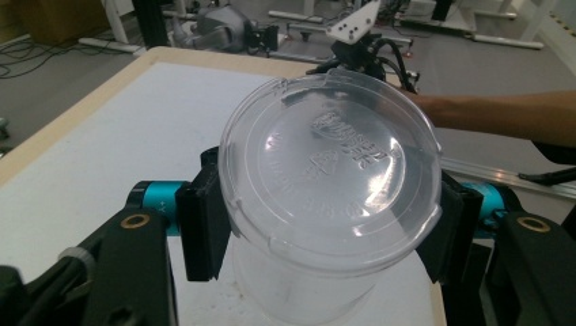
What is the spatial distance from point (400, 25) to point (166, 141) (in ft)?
9.219

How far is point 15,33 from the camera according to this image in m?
2.098

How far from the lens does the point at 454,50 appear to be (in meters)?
2.357

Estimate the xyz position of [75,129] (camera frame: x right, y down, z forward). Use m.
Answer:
(-0.322, -0.050, 0.442)

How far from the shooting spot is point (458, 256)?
0.085 m

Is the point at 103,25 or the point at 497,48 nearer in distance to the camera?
the point at 103,25

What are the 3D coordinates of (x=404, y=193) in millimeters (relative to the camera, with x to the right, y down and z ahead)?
(33, 9, 85)

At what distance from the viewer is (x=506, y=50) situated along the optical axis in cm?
240.6

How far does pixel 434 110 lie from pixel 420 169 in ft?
1.220

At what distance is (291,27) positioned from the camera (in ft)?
7.765

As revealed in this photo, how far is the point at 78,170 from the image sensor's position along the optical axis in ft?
1.255

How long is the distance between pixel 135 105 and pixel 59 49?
2.173 m

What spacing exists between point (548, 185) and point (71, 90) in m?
2.415

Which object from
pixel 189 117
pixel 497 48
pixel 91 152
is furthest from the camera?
pixel 497 48

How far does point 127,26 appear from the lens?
2.058m

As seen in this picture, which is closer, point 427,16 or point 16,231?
point 16,231

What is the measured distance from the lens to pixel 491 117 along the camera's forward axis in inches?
15.67

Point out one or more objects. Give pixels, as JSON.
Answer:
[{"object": "clear plastic cup", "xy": [329, 184]}]
